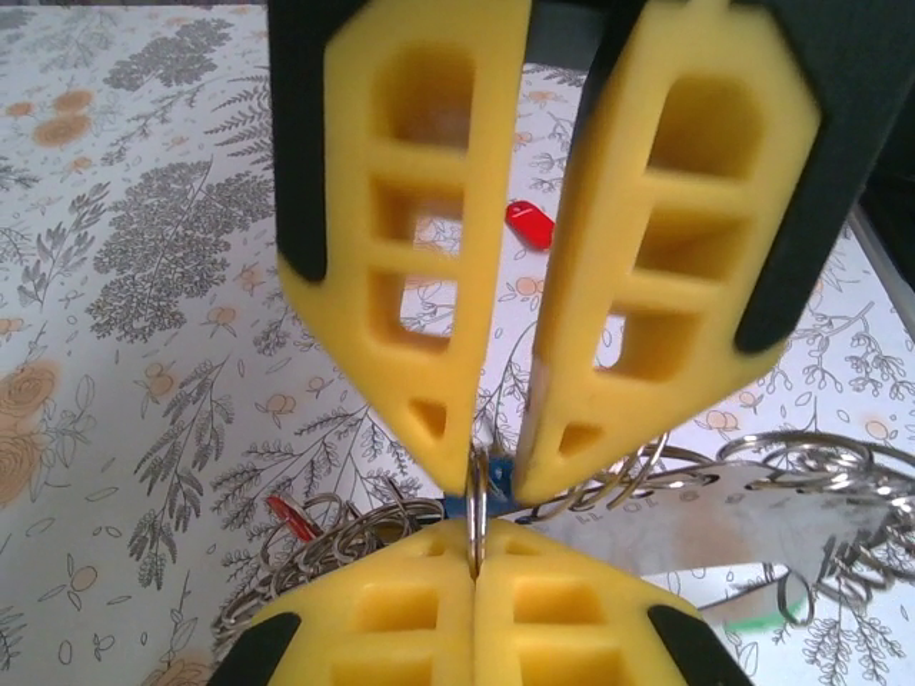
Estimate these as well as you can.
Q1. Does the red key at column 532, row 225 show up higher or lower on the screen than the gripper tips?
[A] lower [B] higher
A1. B

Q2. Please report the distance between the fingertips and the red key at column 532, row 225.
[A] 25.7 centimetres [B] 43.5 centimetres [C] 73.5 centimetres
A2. A

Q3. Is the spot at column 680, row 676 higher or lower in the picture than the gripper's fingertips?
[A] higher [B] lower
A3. B

